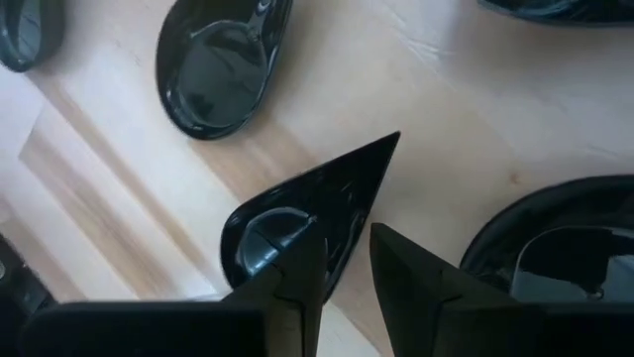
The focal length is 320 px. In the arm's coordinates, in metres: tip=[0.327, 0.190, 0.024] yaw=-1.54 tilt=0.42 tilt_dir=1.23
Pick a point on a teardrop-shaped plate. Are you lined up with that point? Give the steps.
Teardrop-shaped plate: at (32, 18)
Where the gripper would land: (352, 230)
Gap right in the image ≈ -0.149 m
Gap up in the image ≈ 0.082 m
Image right, in the arm's axes = (cos(yaw), sin(yaw)) = (cos(-1.54), sin(-1.54)) = (0.031, -1.000)
Image up, in the arm's axes = (-sin(yaw), cos(yaw)) = (1.000, 0.031)
Move = gap right × image right + gap up × image up = -0.149 × (0.031, -1.000) + 0.082 × (1.000, 0.031) = (0.077, 0.152) m
New position = tip + move = (0.327, 0.190) + (0.077, 0.152) = (0.404, 0.342) m
Length of the move = √(0.077² + 0.152²) = 0.170 m
Lined up (within 0.02 m)? 0.170 ≥ 0.02, so no
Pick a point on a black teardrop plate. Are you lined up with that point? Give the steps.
Black teardrop plate: at (322, 201)
Where the gripper would land: (352, 230)
Gap right in the image ≈ -0.012 m
Gap up in the image ≈ 0.009 m
Image right, in the arm's axes = (cos(yaw), sin(yaw)) = (cos(-1.54), sin(-1.54)) = (0.031, -1.000)
Image up, in the arm's axes = (-sin(yaw), cos(yaw)) = (1.000, 0.031)
Move = gap right × image right + gap up × image up = -0.012 × (0.031, -1.000) + 0.009 × (1.000, 0.031) = (0.009, 0.012) m
New position = tip + move = (0.327, 0.190) + (0.009, 0.012) = (0.336, 0.202) m
Length of the move = √(0.009² + 0.012²) = 0.015 m
Lined up (within 0.02 m)? 0.015 < 0.02, so yes
